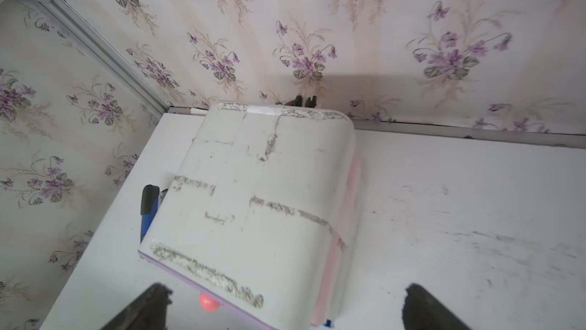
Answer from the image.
Left or right of the gripper: the drawer box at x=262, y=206?
left
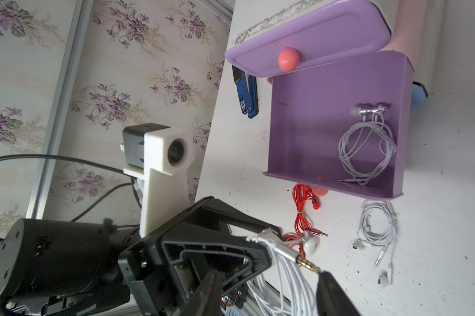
Left or right of the gripper: the drawer at x=304, y=130?
right
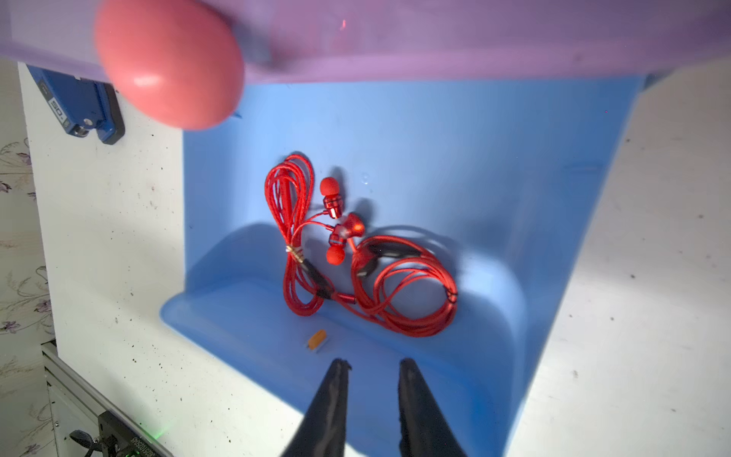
Left or right of the gripper: the pulled-out blue drawer at x=514, y=158?
right
